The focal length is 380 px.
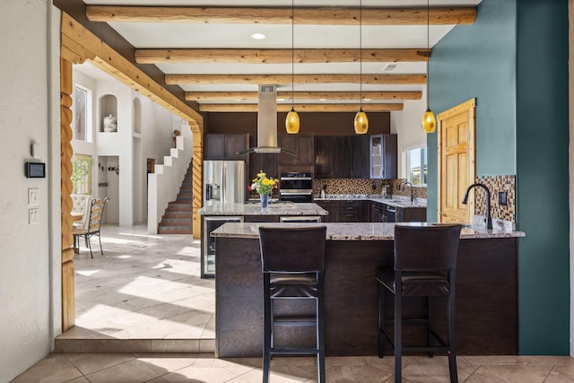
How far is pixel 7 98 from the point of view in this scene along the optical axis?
260cm

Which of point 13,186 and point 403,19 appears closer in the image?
point 13,186

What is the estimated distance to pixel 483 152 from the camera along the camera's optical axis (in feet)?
11.6

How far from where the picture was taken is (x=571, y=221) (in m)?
3.00

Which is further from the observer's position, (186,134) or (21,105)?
(186,134)

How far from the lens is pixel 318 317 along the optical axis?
98.3 inches

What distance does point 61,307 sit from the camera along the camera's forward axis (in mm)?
3182

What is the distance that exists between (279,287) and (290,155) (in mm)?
6375

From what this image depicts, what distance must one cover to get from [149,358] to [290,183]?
19.8 feet

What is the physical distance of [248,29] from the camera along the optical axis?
4363 millimetres

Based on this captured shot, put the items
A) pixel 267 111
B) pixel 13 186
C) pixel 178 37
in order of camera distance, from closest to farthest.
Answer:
pixel 13 186 < pixel 178 37 < pixel 267 111

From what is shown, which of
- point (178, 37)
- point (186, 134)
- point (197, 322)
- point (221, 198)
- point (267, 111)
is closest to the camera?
point (197, 322)

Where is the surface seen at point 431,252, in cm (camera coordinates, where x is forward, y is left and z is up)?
(246, -93, -39)

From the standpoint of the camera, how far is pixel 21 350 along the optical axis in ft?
9.00

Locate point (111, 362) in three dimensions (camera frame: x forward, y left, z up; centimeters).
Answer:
(292, 133, -130)

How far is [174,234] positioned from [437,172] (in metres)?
6.48

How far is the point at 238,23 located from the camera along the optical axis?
12.6 feet

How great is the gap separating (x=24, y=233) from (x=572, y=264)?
13.6 ft

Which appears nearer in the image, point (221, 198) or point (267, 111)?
point (267, 111)

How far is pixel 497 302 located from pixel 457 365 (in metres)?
0.59

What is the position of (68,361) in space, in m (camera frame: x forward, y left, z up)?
(2.94, 1.67, -1.30)

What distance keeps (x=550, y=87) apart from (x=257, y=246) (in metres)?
2.62

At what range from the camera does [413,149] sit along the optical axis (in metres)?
7.80
